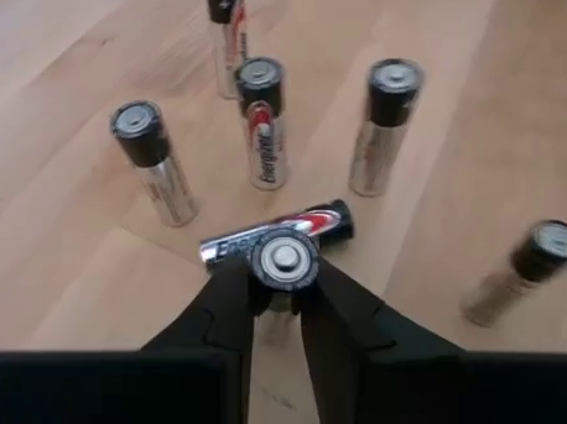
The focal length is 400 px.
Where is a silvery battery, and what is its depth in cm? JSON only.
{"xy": [260, 73], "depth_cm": 11.3}
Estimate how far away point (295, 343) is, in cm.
12.2
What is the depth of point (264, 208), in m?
0.150
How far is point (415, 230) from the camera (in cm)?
14.0
